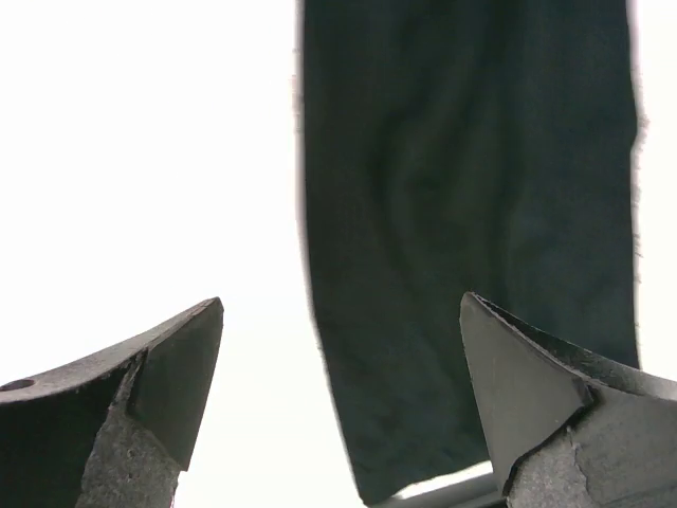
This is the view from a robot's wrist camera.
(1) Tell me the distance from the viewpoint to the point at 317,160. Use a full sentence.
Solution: From the lens, the point at 317,160 is about 10.5 in away.
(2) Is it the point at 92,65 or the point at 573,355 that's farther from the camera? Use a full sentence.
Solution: Checking the point at 92,65 against the point at 573,355, the farther from the camera turns out to be the point at 92,65.
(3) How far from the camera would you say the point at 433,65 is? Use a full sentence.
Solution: The photo places the point at 433,65 at a depth of 10.5 in.
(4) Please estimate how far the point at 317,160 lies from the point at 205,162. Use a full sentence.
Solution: The estimated distance from the point at 205,162 to the point at 317,160 is 2.8 in.
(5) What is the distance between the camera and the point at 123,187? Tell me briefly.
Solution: The point at 123,187 sits 9.9 in from the camera.
